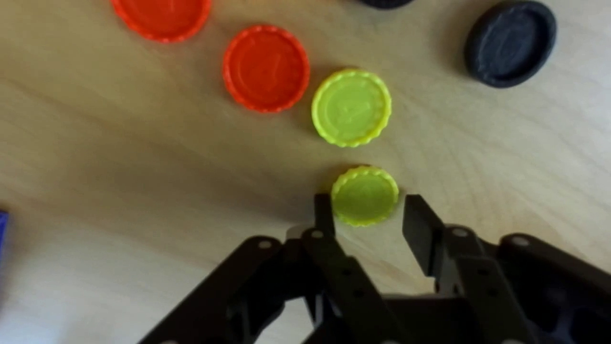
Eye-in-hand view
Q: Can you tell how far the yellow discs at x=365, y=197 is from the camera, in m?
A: 0.165
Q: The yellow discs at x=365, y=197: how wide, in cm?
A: 3.2
